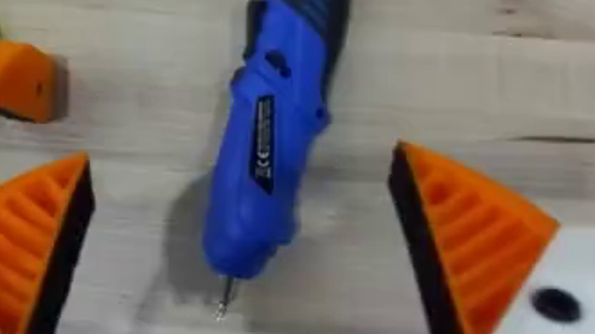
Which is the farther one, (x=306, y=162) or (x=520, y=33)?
(x=520, y=33)

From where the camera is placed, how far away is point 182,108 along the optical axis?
383 mm

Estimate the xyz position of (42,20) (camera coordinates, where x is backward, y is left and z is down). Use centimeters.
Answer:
(-38.1, 15.5, -8.9)

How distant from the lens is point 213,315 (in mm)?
378

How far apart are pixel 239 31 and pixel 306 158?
91mm

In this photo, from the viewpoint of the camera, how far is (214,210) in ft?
1.131

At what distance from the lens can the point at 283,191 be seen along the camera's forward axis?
34.4 cm

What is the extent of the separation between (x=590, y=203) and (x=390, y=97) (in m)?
0.126

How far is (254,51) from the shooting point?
353 mm

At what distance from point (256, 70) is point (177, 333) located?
0.156m

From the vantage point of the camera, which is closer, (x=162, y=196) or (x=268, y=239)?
(x=268, y=239)

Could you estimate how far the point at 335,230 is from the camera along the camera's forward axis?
0.384m

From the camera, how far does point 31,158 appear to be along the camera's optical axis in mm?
375

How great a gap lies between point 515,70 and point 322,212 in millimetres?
139

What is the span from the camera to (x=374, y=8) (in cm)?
39.3

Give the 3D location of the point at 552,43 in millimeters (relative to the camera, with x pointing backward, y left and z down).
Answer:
(-398, -148, -73)

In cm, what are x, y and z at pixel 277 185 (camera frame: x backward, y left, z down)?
(-34.2, 1.1, 1.0)

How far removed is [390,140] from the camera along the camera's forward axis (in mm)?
389

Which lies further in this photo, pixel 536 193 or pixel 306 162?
pixel 536 193

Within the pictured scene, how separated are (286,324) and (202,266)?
0.189ft

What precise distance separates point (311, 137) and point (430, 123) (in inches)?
3.02
